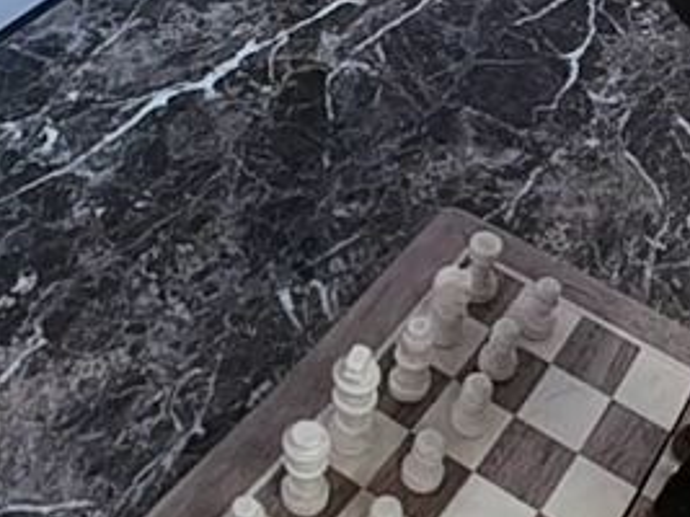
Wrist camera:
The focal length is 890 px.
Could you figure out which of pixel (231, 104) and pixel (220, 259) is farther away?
Pixel (231, 104)

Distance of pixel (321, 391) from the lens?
35.4 cm

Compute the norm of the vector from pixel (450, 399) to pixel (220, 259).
14.0 cm

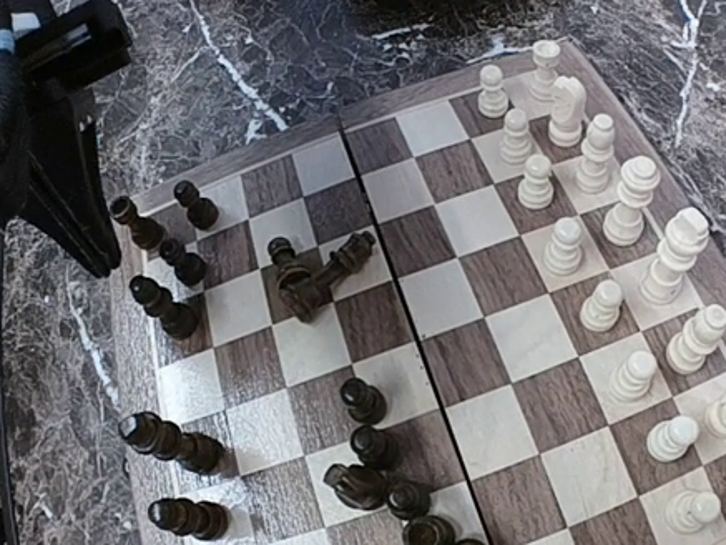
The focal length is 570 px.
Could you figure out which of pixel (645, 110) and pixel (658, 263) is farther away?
Pixel (645, 110)

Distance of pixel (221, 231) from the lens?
28.3 cm

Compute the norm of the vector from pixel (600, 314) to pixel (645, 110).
15.6 cm

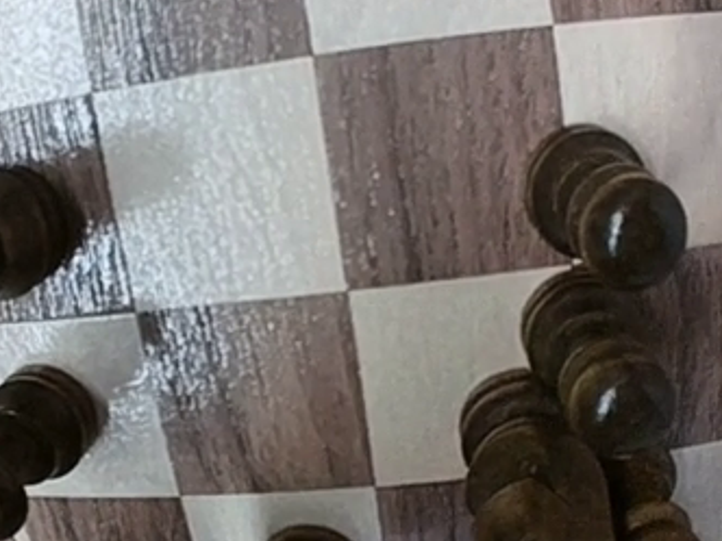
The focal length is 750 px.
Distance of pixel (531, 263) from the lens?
9.5 cm

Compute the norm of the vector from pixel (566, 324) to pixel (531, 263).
1.2 cm

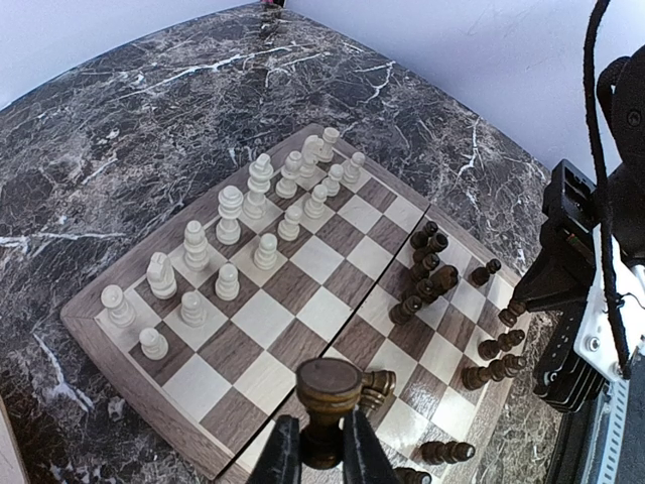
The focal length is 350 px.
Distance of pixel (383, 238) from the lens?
27.7 cm

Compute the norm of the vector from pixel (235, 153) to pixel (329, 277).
16.1 cm

